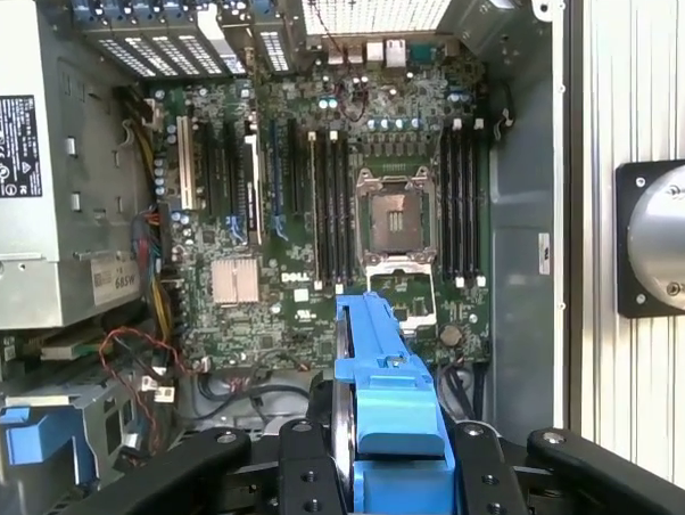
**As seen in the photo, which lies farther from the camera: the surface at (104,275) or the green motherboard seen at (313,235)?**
green motherboard seen at (313,235)

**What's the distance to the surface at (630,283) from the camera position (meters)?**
0.47

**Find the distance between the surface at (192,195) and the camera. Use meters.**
0.43

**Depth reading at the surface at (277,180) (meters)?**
0.44

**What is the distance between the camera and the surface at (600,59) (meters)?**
0.46

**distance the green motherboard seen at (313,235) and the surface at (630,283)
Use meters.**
0.34

